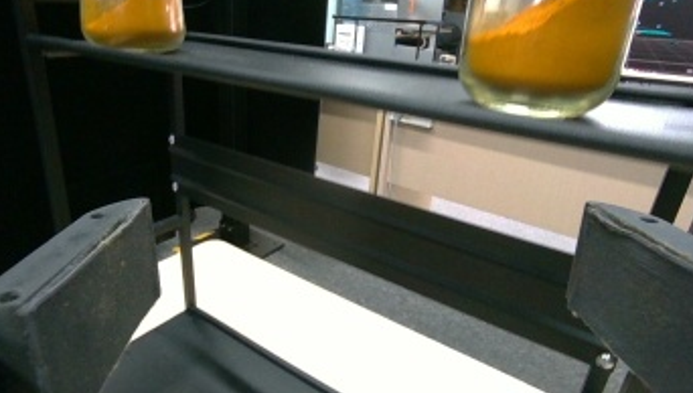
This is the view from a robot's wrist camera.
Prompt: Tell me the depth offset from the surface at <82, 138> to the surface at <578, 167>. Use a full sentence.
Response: Depth-wise, the surface at <578, 167> exceeds the surface at <82, 138> by 222 mm.

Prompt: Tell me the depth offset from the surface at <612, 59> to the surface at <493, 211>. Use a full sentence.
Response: Depth-wise, the surface at <493, 211> exceeds the surface at <612, 59> by 1349 mm.

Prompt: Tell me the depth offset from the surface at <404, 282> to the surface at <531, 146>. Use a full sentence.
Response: Depth-wise, the surface at <531, 146> exceeds the surface at <404, 282> by 1093 mm.

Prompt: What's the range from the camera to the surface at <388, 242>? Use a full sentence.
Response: The distance between the lens and the surface at <388, 242> is 269 mm.

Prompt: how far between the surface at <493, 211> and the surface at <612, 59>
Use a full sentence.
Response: From the surface at <493, 211> to the surface at <612, 59> it is 1410 mm.

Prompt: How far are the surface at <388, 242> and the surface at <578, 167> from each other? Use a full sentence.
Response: The estimated distance from the surface at <578, 167> to the surface at <388, 242> is 1226 mm.

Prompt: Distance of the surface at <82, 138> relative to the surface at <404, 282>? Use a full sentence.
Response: The direct distance between the surface at <404, 282> and the surface at <82, 138> works out to 1101 mm.

